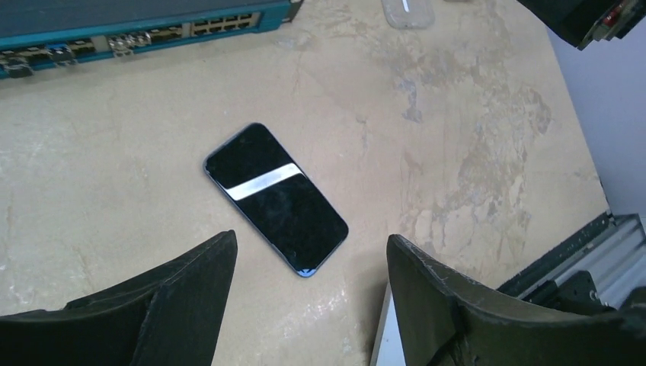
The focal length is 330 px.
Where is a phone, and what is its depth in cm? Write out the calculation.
Position in the image: (252, 169)
Edges: (228, 140), (329, 256)
Apparent span = √((329 - 228)² + (256 - 140)²) = 154 px
Physical span ≈ 14.5 cm
Distance = focal length · physical span / apparent span = 330 · 14.5 / 154 = 31.1 cm
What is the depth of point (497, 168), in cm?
45.6
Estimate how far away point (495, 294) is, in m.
0.082
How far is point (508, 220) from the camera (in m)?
0.449
